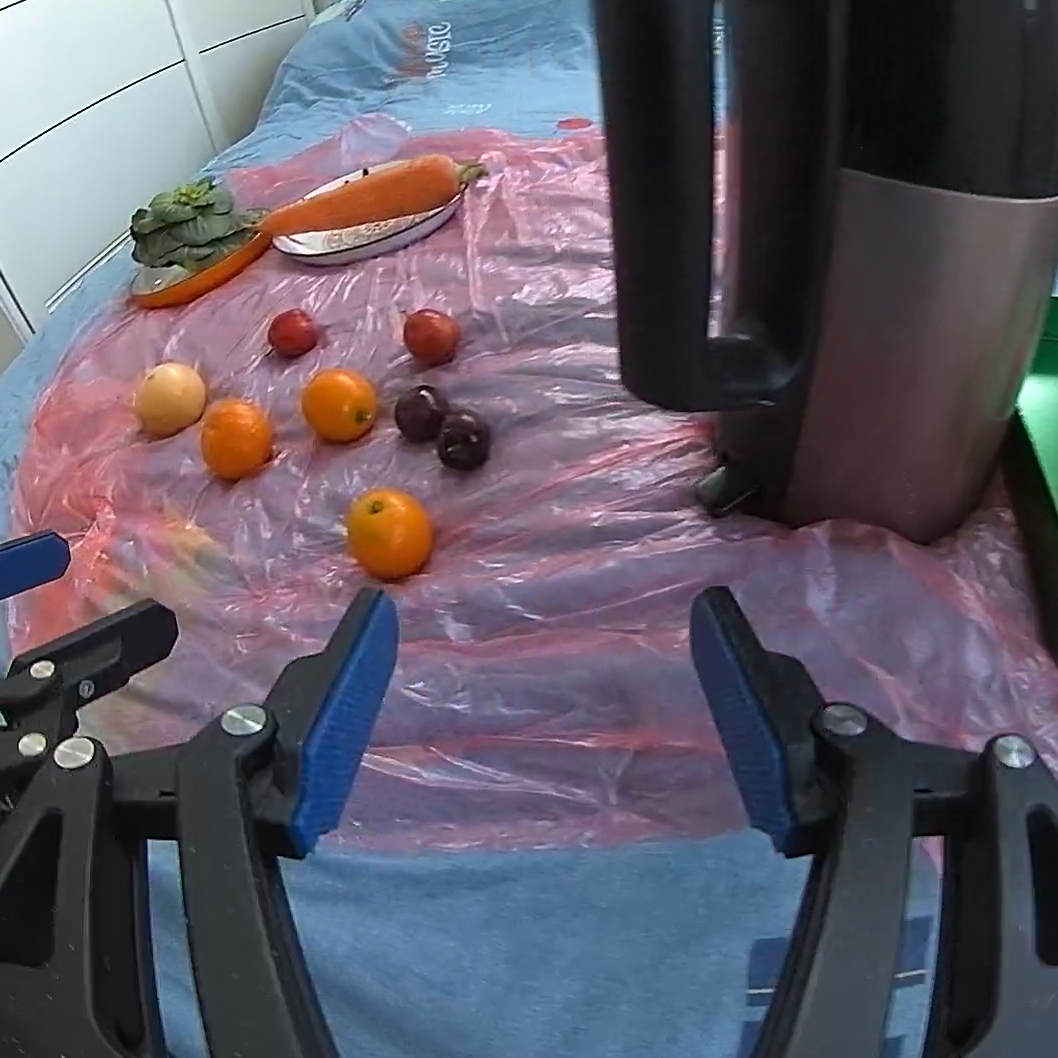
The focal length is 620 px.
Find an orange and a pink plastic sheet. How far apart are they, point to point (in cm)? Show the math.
Orange: pixel (386, 524), depth ≈ 25.1 cm
Pink plastic sheet: pixel (547, 709), depth ≈ 20.0 cm
Gap in the image plane ≈ 8.9 cm
Depth gap = 25.1 - 20.0 = 5.1 cm
Straight-line distance = sqrt(gap in the image plane^2 + depth gap^2) = sqrt(8.9^2 + 5.1^2) = 10.3 cm
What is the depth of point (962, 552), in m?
0.209
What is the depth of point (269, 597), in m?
0.253
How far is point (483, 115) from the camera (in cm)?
72.2
